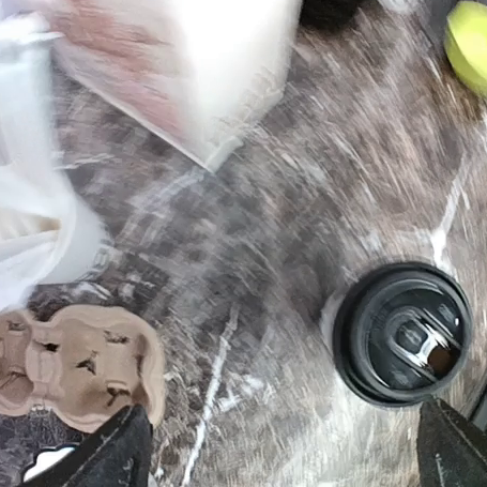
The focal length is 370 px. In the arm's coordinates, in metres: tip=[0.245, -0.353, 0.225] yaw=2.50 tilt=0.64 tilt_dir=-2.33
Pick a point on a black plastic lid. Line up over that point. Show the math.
Black plastic lid: at (402, 323)
Where the gripper would land: (260, 351)
Error right in the picture ~ 0.072 m
Error up in the picture ~ 0.024 m
Picture right, in the arm's axes = (cos(yaw), sin(yaw)) = (cos(2.50), sin(2.50)) = (-0.801, 0.598)
Picture up, in the arm's axes = (-sin(yaw), cos(yaw)) = (-0.598, -0.801)
Move = error right * picture right + error up * picture up = 0.072 * (-0.801, 0.598) + 0.024 * (-0.598, -0.801) = (-0.072, 0.024) m
New position = tip + move = (0.245, -0.353) + (-0.072, 0.024) = (0.173, -0.329) m
Length of the move = sqrt((-0.072)**2 + 0.024**2) = 0.076 m
Lined up before the move (within 0.02 m)? 0.076 >= 0.02, so no
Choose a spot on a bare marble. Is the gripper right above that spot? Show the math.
Bare marble: at (378, 163)
Where the gripper would land: (260, 351)
Error right in the picture ~ 0.113 m
Error up in the picture ~ 0.170 m
Picture right, in the arm's axes = (cos(yaw), sin(yaw)) = (cos(2.50), sin(2.50)) = (-0.801, 0.598)
Picture up, in the arm's axes = (-sin(yaw), cos(yaw)) = (-0.598, -0.801)
Move = error right * picture right + error up * picture up = 0.113 * (-0.801, 0.598) + 0.170 * (-0.598, -0.801) = (-0.192, -0.069) m
New position = tip + move = (0.245, -0.353) + (-0.192, -0.069) = (0.053, -0.422) m
Length of the move = sqrt((-0.192)**2 + (-0.069)**2) = 0.204 m
Lined up (within 0.02 m)? 0.204 >= 0.02, so no
